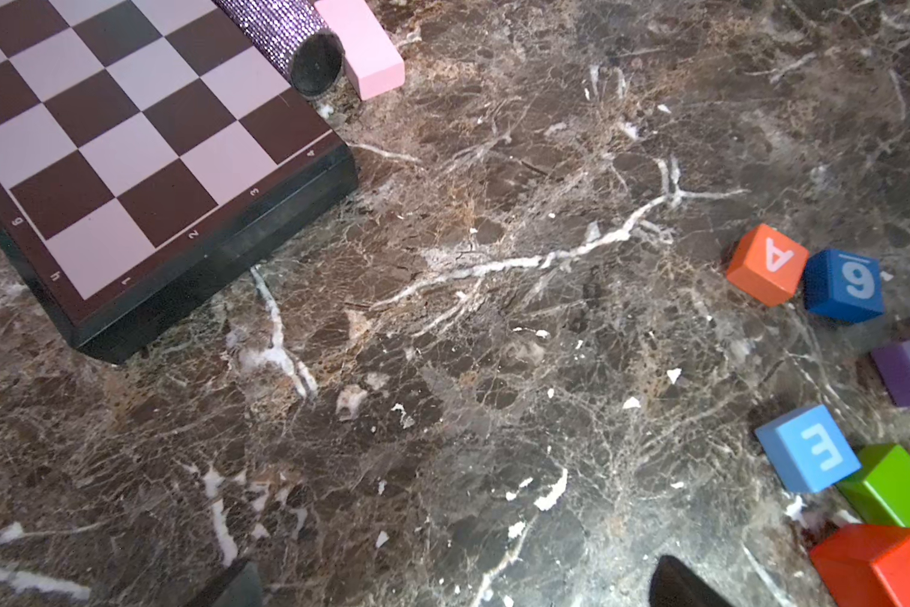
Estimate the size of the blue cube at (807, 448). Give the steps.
Actual size ≈ 3.3 cm
Edges: (775, 468), (839, 430)
Apparent size = sqrt((839 - 775)^2 + (468 - 430)^2) = 74 px
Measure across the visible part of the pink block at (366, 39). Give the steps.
Actual size ≈ 2.7 cm
Edges: (344, 50), (385, 30)
Apparent size = sqrt((385 - 344)^2 + (50 - 30)^2) = 46 px
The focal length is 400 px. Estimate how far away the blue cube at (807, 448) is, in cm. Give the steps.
Depth = focal length * actual size / apparent size = 400 * 3.3 / 74 = 17.8 cm
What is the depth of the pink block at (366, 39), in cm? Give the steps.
Depth = focal length * actual size / apparent size = 400 * 2.7 / 46 = 23.5 cm
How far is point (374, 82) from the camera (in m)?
0.23
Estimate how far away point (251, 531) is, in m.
0.17
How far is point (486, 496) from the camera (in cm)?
18.3
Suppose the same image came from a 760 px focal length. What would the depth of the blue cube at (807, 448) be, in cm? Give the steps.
Depth = focal length * actual size / apparent size = 760 * 3.3 / 74 = 33.9 cm
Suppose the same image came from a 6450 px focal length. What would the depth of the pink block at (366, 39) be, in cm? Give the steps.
Depth = focal length * actual size / apparent size = 6450 * 2.7 / 46 = 378.6 cm
